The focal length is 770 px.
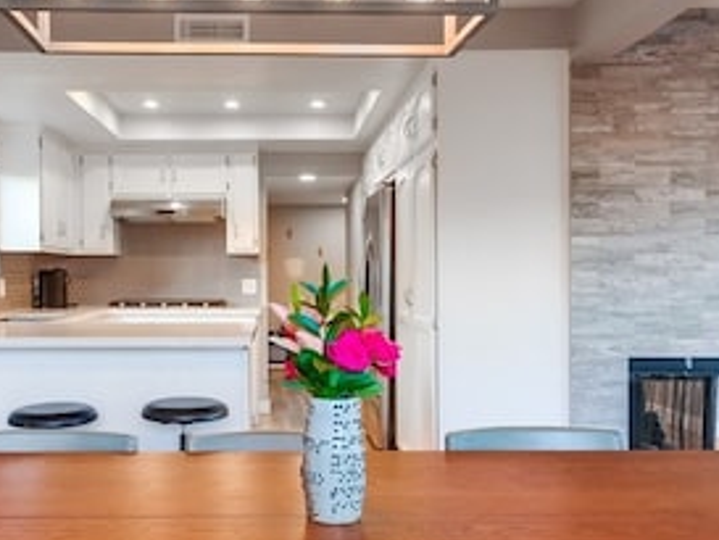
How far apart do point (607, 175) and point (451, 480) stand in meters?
2.63

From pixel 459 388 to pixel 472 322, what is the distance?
1.10 feet

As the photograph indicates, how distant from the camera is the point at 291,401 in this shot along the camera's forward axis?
7.31 m

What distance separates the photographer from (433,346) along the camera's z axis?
13.3 ft

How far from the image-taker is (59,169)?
5.65m

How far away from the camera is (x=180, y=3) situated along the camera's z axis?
1609 mm

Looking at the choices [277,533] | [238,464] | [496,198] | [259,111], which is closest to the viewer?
[277,533]

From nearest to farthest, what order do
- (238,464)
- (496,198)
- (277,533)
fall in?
1. (277,533)
2. (238,464)
3. (496,198)

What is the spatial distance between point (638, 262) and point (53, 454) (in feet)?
9.99

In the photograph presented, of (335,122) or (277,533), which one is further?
(335,122)

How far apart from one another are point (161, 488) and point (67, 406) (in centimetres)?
167

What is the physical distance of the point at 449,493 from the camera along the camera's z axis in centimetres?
163

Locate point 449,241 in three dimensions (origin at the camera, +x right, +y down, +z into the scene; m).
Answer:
(0.42, -0.14, 3.93)

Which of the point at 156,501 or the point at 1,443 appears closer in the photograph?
the point at 156,501

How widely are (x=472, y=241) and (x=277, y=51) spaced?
2.16m

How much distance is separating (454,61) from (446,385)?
5.29ft

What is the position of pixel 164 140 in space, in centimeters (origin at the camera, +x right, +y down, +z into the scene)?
(-157, -102, 600)

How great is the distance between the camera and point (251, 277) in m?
7.04

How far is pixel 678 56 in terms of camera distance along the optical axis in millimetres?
4062

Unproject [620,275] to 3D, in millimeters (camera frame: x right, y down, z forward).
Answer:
(1260, 32, 3981)

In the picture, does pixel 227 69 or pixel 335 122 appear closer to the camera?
pixel 227 69

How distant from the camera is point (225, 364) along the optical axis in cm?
339

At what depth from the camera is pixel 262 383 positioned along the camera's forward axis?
20.6 feet
